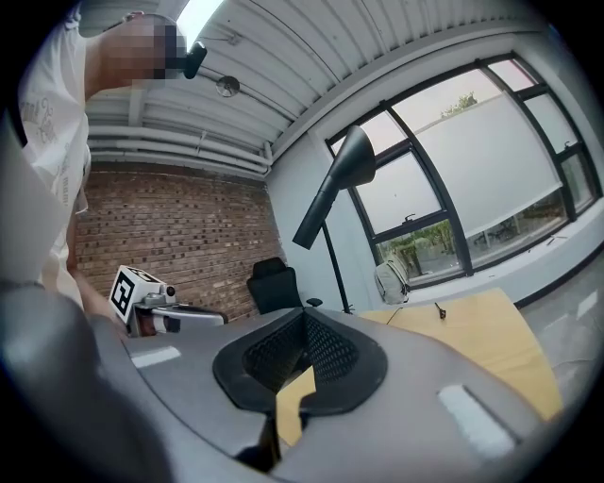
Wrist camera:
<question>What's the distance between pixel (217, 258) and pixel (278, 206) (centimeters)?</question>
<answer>About 115.8cm, straight-line.</answer>
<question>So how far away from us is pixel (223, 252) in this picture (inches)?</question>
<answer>Looks like 56.9in.</answer>
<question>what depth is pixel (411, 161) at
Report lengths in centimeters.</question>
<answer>Around 120.4cm.</answer>
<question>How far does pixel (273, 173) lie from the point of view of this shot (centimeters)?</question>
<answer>Its depth is about 217.7cm.</answer>
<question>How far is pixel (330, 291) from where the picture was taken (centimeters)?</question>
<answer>It's roughly 162.2cm from the lens.</answer>
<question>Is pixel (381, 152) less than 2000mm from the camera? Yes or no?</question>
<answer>Yes</answer>
